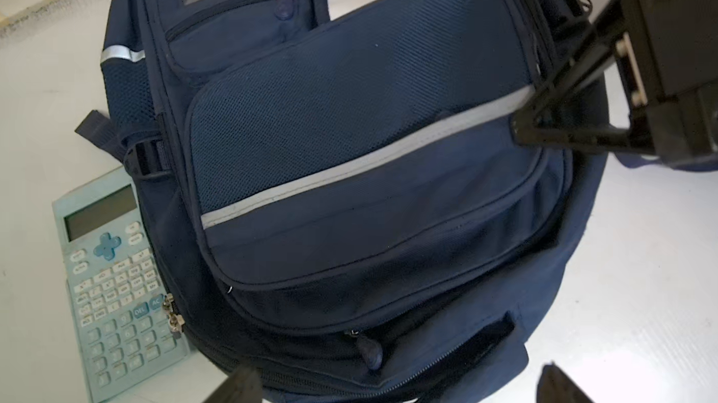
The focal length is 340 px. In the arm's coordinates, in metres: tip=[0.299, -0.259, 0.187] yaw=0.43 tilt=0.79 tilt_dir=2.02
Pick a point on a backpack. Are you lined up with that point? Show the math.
Backpack: pixel (338, 29)
Spot straight below the gripper: (403, 348)
Error right in the picture ≈ -0.041 m
Error up in the picture ≈ 0.177 m
Picture right, in the arm's axes = (cos(yaw), sin(yaw)) = (cos(0.43), sin(0.43)) = (0.909, 0.417)
Picture up, in the arm's axes = (-sin(yaw), cos(yaw)) = (-0.417, 0.909)
Move = error right * picture right + error up * picture up = -0.041 * (0.909, 0.417) + 0.177 * (-0.417, 0.909) = (-0.111, 0.144) m
New position = tip + move = (0.299, -0.259) + (-0.111, 0.144) = (0.188, -0.115) m
Distance to move = sqrt((-0.111)^2 + 0.144^2) = 0.182 m
Lined up (within 0.02 m)? 0.182 >= 0.02, so no
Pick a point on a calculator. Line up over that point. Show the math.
Calculator: pixel (131, 343)
Spot straight below the gripper: (403, 348)
Error right in the picture ≈ -0.214 m
Error up in the picture ≈ -0.004 m
Picture right, in the arm's axes = (cos(yaw), sin(yaw)) = (cos(0.43), sin(0.43)) = (0.909, 0.417)
Picture up, in the arm's axes = (-sin(yaw), cos(yaw)) = (-0.417, 0.909)
Move = error right * picture right + error up * picture up = -0.214 * (0.909, 0.417) + (-0.004) * (-0.417, 0.909) = (-0.193, -0.093) m
New position = tip + move = (0.299, -0.259) + (-0.193, -0.093) = (0.106, -0.352) m
Distance to move = sqrt((-0.193)^2 + (-0.093)^2) = 0.214 m
Lined up to begin with (within 0.02 m)? 0.214 >= 0.02, so no
